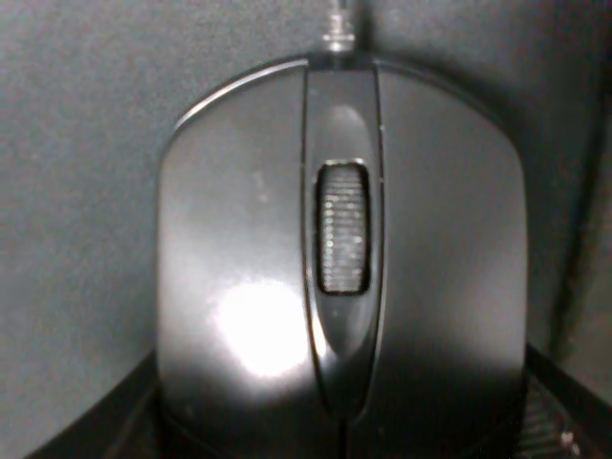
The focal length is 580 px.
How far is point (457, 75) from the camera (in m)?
0.116
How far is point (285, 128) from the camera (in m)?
0.092
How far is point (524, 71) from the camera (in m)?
0.116
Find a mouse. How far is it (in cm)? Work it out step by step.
Pixel: (342, 212)
Edges: (157, 255), (525, 257)
Apparent size = √((525 - 157)² + (257 - 255)²) = 368 px
True size ≈ 5.9 cm
Depth = focal length · true size / apparent size = 580 · 5.9 / 368 = 9.3 cm
